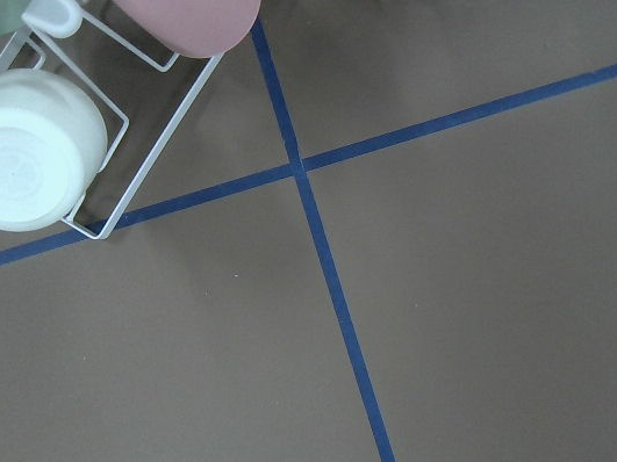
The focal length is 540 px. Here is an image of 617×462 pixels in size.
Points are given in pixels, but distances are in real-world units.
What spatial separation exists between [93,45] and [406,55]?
230 mm

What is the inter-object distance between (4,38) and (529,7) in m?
0.390

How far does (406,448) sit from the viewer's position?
1.309 feet

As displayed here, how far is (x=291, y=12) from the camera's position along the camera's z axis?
407mm

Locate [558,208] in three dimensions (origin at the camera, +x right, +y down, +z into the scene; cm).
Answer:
(18.9, -1.7, 40.1)

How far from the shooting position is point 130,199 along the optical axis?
0.404 metres

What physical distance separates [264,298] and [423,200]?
0.459 feet

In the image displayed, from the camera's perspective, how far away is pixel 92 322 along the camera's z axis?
40.4cm

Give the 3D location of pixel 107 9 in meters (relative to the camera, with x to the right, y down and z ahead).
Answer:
(-0.146, -0.161, 0.405)

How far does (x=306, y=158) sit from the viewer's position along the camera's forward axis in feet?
1.326

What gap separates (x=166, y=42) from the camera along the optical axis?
12.82 inches

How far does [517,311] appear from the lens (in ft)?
1.311

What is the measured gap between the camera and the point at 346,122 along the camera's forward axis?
40.4 centimetres

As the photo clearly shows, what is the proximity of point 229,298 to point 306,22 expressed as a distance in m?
0.213

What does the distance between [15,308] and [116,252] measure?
0.276 ft

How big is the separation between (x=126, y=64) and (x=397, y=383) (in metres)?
0.310

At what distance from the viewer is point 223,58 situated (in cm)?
40.6

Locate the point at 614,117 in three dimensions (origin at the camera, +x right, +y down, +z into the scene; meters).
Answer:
(0.232, -0.086, 0.402)
